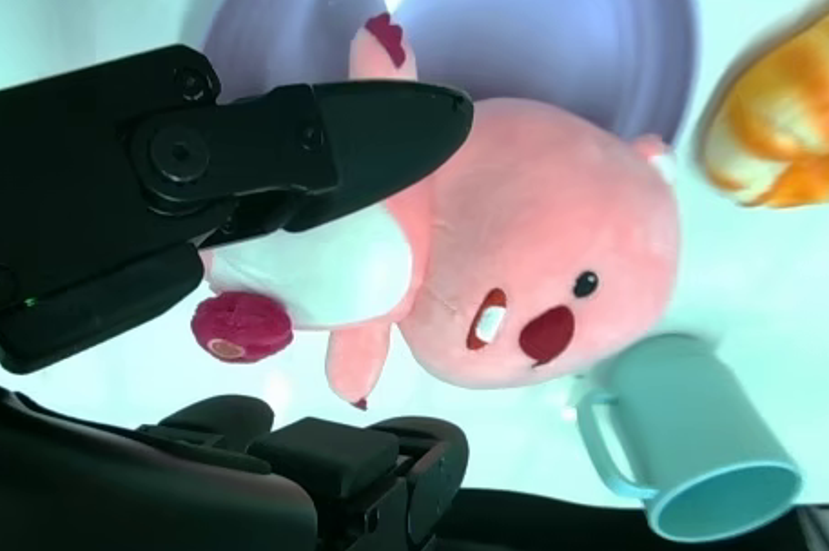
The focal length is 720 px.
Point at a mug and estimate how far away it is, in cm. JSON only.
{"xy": [701, 437], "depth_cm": 35.3}
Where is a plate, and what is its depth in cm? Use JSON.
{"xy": [546, 4], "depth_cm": 26.4}
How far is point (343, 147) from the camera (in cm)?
9.7
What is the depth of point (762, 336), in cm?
41.1
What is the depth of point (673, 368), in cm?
38.7
